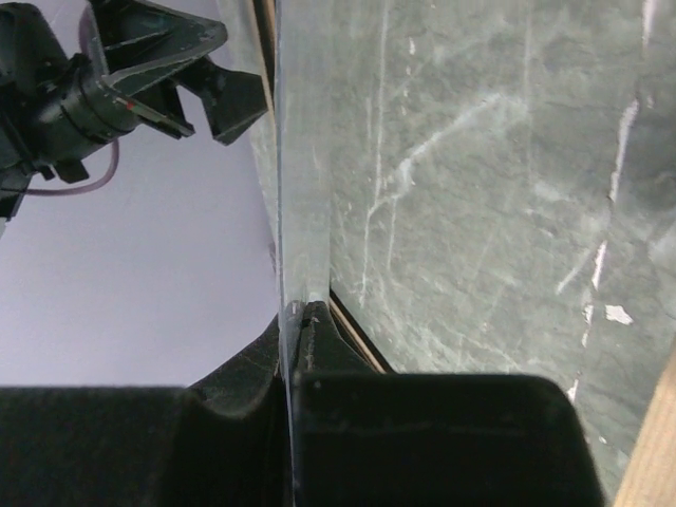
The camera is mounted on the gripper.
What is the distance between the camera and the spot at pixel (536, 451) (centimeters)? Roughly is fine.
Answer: 3 cm
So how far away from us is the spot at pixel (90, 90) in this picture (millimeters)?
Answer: 340 mm
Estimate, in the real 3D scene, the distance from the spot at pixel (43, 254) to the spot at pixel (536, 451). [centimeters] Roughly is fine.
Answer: 66 cm
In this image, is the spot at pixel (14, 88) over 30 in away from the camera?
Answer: no
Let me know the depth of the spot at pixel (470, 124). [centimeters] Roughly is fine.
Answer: 17 cm
